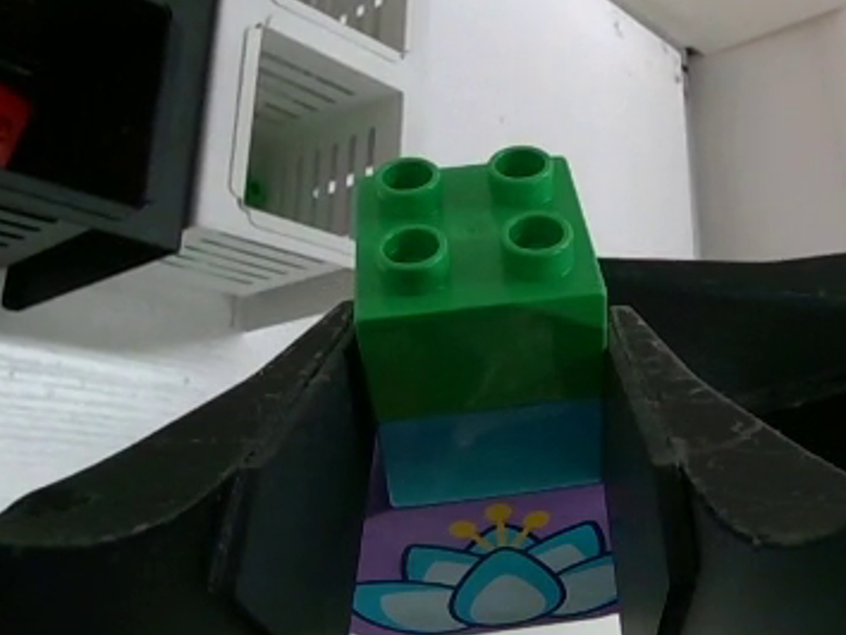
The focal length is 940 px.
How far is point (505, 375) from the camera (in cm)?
12.4
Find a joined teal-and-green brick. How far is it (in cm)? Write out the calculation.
Position in the image: (479, 282)
Edge pixels: (357, 293), (597, 268)
Span in pixels = √((597 − 357)² + (293 − 268)²) = 241 px
Real span ≈ 3.1 cm
Distance = focal length × real span / span in pixels = 940 × 3.1 / 241 = 12.1 cm
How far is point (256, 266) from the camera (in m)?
0.388
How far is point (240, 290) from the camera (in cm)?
44.5
